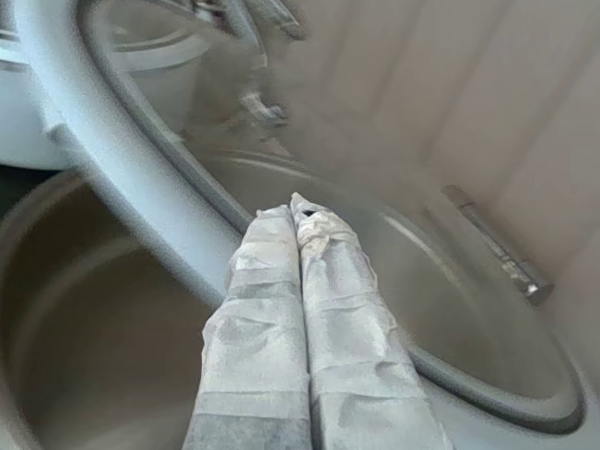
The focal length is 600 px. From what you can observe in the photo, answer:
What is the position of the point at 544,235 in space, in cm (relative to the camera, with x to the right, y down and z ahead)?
(18.3, 0.8, 46.7)

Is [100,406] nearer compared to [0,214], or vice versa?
[100,406]

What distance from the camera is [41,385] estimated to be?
1.168 feet

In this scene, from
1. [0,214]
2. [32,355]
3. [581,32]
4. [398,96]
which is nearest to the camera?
[32,355]

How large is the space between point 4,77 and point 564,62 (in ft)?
1.400

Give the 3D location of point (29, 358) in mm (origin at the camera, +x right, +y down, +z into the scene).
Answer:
(-169, 83, 355)

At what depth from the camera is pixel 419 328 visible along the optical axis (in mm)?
441

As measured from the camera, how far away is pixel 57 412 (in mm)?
354

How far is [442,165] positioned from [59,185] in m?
0.322

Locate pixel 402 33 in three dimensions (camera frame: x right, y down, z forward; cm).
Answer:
(8.9, -17.0, 54.7)

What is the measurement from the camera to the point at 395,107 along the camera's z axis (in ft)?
1.852

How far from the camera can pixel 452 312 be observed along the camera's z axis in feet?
1.394

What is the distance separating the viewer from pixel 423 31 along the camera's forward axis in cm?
52.8

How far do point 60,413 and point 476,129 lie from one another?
379 mm

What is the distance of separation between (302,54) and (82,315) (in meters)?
0.385

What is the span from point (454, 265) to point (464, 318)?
41mm

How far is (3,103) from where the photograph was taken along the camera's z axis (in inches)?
19.15

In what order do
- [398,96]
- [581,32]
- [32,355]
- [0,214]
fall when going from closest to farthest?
1. [32,355]
2. [581,32]
3. [0,214]
4. [398,96]

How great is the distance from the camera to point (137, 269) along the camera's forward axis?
44.4 centimetres

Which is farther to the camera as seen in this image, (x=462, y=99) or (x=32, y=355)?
(x=462, y=99)

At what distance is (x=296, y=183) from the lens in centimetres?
46.8

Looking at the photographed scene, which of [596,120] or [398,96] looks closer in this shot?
[596,120]

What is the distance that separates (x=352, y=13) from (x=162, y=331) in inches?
14.15
